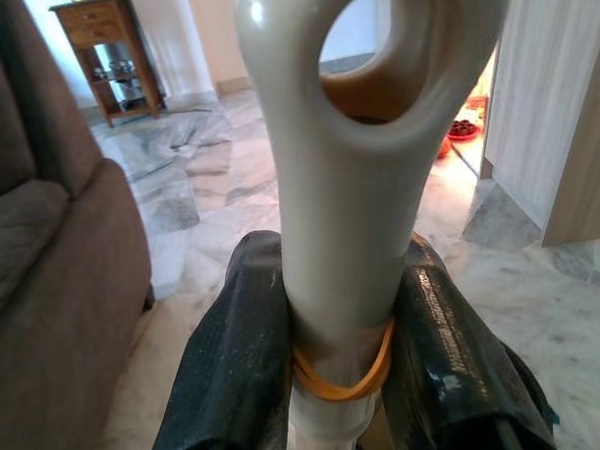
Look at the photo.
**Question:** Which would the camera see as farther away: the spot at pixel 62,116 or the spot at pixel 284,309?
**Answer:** The spot at pixel 62,116

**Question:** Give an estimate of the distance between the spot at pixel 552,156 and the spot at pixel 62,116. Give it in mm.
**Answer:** Roughly 1192 mm

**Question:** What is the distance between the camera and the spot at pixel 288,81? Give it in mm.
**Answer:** Roughly 65 mm

